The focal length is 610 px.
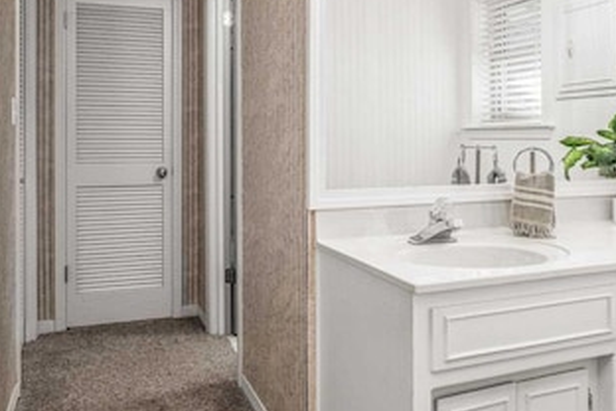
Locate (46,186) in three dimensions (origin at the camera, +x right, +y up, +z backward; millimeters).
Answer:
(-1526, 117, -3503)

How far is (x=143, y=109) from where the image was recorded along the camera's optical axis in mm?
3657

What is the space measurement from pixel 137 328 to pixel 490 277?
2.66 metres

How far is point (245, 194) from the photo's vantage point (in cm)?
273

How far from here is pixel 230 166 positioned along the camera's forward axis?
356 centimetres

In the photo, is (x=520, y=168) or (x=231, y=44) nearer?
(x=520, y=168)

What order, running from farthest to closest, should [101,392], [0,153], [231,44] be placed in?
[231,44] → [101,392] → [0,153]

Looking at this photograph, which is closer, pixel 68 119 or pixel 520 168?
pixel 520 168

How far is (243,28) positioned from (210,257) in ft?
4.68

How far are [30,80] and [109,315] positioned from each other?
4.80 ft

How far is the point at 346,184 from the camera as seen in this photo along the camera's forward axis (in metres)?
2.02

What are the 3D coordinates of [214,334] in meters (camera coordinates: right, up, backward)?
(-0.54, -0.72, -3.56)

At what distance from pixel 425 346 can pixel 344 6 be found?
1.12 m

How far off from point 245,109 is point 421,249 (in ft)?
3.91

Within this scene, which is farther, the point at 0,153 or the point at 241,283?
the point at 241,283

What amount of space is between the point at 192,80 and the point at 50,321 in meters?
1.64

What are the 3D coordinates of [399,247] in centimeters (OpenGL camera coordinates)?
(27, -12, -184)

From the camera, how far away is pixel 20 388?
2800 mm

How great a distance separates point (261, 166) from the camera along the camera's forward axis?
2.48 meters

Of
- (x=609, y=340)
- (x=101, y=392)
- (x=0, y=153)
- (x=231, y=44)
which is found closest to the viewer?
(x=609, y=340)

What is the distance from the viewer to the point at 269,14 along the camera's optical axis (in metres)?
2.30

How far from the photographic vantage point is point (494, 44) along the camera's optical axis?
221 cm

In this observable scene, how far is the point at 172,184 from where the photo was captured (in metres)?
3.76
